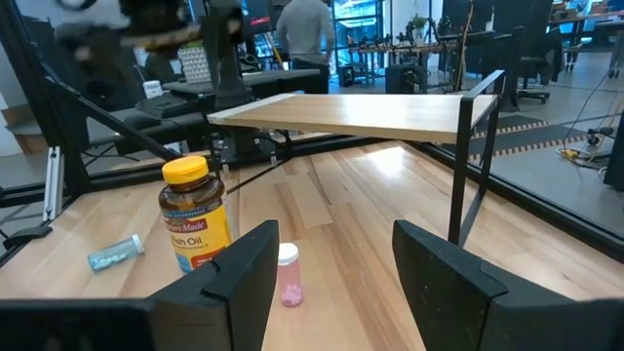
<question>The white cap located at x=289, y=252: lateral and vertical shift needed to align the TCP?
1) 0.030 m right; 0.114 m down
2) 0.030 m left; 0.114 m down
3) 0.030 m right; 0.114 m up
4) 0.030 m left; 0.114 m up</question>
<answer>2</answer>
<question>Give the lateral move that would center the gripper on the Nature Made fish oil jar located at x=191, y=196.
1) 0.128 m right
2) 0.128 m left</question>
<answer>2</answer>
<question>Measure how far the small pink vial located at x=289, y=274 sits above or below the gripper's centerline in the wrist view.
1) 0.136 m up
2) 0.136 m down</question>
<answer>2</answer>
